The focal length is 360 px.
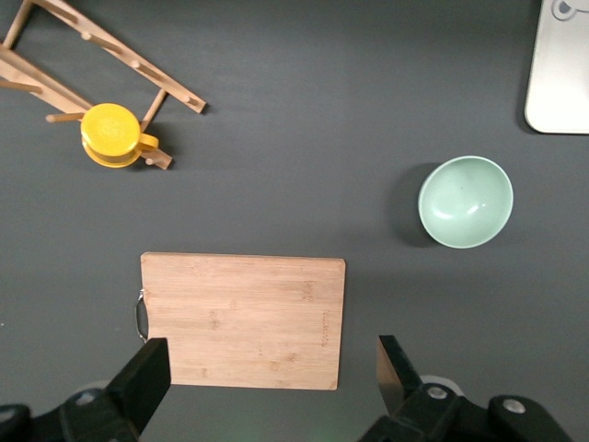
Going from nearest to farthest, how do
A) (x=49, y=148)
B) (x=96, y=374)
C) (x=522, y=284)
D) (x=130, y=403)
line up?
1. (x=130, y=403)
2. (x=49, y=148)
3. (x=522, y=284)
4. (x=96, y=374)

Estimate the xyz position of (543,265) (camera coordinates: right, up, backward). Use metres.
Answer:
(0.409, -0.068, -0.588)

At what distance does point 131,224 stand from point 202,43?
30.2cm

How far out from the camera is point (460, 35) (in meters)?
0.52

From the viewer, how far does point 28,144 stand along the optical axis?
1.814 ft

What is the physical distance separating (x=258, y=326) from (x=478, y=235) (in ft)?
1.24

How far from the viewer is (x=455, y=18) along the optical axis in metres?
0.51

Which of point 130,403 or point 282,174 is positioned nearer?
point 130,403

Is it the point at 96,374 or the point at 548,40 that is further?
the point at 96,374

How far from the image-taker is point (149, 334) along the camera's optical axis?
1.992 feet

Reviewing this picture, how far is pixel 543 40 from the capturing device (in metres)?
0.52

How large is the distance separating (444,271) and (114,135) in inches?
20.90

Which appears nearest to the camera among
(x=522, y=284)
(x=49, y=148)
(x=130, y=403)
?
(x=130, y=403)

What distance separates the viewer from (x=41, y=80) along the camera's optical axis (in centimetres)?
50.8

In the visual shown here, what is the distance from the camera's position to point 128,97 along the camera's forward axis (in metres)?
0.54

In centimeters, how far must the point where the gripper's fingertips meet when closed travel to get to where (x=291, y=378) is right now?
50.3

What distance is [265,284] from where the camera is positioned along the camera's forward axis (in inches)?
22.97

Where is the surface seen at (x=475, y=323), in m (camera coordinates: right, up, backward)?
(0.307, -0.170, -0.610)

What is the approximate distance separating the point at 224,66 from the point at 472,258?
1.628 feet

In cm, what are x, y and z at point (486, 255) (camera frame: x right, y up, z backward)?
(31.2, -5.1, -58.5)

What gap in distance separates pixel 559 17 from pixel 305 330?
1.986 feet

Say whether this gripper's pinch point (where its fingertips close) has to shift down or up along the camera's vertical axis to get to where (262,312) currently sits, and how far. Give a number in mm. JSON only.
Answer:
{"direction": "down", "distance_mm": 84}

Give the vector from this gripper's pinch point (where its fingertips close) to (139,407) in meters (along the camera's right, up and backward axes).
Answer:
(-0.044, -0.001, 0.042)

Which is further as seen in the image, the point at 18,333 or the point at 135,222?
the point at 18,333

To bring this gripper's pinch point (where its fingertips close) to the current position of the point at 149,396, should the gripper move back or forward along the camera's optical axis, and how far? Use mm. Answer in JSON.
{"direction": "back", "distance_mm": 34}

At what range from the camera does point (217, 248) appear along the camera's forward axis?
58.6 centimetres

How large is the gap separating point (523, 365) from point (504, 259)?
0.668 ft
